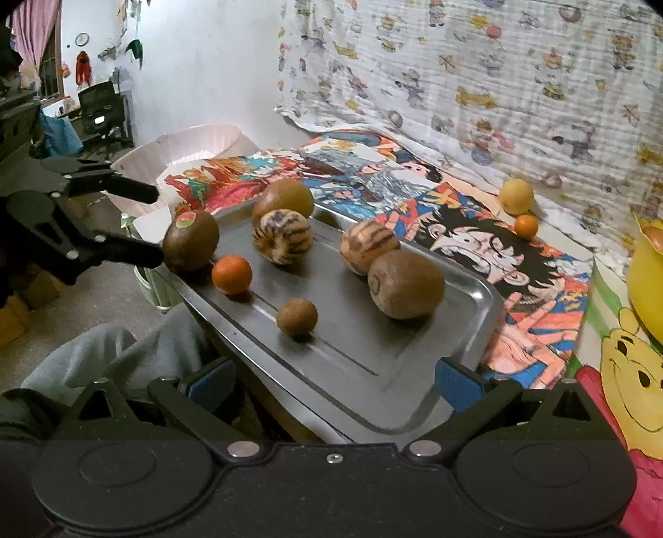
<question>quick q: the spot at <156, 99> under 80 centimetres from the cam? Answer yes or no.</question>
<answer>no</answer>
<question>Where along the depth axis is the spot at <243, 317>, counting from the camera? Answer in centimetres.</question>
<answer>23.9 centimetres</answer>
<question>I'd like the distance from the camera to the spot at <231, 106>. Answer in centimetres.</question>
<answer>97.8 centimetres</answer>
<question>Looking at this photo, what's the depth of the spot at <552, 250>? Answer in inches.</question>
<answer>13.4 inches</answer>
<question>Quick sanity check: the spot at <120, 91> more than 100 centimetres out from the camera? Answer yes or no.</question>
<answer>yes</answer>
